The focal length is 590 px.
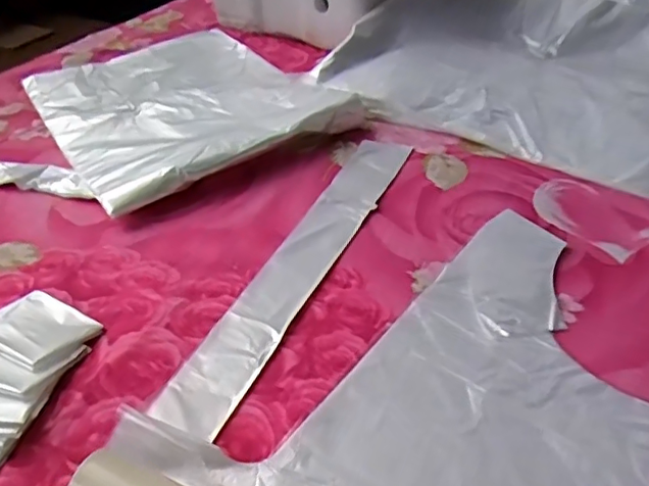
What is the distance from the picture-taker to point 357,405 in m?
0.40

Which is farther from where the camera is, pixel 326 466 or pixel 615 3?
pixel 615 3

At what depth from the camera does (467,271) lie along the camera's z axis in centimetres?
48.6

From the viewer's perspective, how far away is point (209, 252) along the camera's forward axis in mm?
523

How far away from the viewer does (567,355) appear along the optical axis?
422 mm

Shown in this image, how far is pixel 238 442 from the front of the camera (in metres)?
0.38

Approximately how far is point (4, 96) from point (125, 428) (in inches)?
22.92

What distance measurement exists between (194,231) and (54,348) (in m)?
0.16

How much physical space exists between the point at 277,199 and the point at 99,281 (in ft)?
0.59

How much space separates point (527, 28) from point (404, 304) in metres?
0.48

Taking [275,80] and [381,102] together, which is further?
[275,80]

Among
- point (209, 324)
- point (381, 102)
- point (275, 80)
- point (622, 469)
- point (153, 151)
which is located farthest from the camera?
point (275, 80)

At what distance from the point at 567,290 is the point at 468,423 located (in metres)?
0.15

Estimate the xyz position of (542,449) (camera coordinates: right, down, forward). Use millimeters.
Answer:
(137, 130, 372)

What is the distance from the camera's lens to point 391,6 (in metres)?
0.76

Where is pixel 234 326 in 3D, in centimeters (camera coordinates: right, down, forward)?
(-7.0, 6.5, 45.8)

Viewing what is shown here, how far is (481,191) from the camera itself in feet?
1.89

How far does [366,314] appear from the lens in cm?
46.4

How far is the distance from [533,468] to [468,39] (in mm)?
557

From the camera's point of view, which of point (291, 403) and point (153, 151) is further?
point (153, 151)

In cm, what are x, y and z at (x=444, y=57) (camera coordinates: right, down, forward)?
(14.5, -22.5, 71.6)

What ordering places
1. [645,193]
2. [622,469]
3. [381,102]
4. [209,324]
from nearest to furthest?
[622,469] → [209,324] → [645,193] → [381,102]

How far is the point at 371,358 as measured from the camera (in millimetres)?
430
